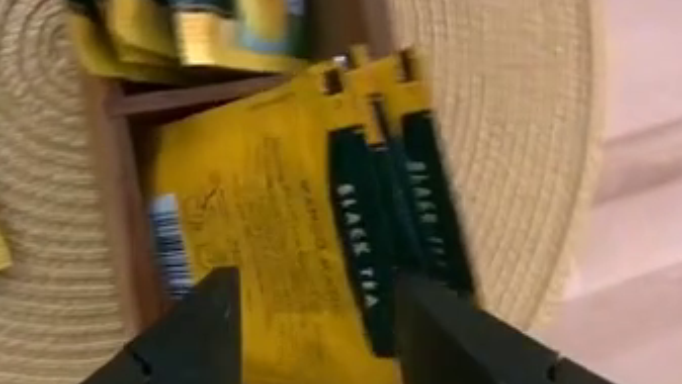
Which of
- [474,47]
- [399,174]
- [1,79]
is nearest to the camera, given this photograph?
[399,174]

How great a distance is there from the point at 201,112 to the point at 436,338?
3.39 inches

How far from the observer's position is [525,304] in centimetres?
24.8

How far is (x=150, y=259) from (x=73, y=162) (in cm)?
5.3

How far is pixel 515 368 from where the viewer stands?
7.4cm

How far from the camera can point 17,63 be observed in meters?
0.18

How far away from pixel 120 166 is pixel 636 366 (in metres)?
0.22

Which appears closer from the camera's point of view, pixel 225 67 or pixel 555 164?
pixel 225 67

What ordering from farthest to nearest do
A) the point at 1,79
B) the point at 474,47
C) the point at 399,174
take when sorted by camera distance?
the point at 474,47
the point at 1,79
the point at 399,174

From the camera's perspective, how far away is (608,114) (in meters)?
0.26

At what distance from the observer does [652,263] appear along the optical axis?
0.895 feet

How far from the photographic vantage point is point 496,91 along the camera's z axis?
0.790ft

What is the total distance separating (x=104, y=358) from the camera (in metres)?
0.19

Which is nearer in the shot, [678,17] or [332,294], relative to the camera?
[332,294]

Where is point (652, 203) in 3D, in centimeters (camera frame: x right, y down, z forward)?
(12.1, 0.4, 27.2)

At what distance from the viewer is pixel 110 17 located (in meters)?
0.12

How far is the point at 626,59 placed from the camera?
0.26 m

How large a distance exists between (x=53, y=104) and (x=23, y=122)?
0.40 inches

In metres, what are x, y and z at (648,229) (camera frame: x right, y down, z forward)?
(0.120, 0.015, 0.271)

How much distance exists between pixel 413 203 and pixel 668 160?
18.6 centimetres

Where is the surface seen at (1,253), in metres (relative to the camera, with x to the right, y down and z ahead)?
(-0.095, 0.017, 0.174)
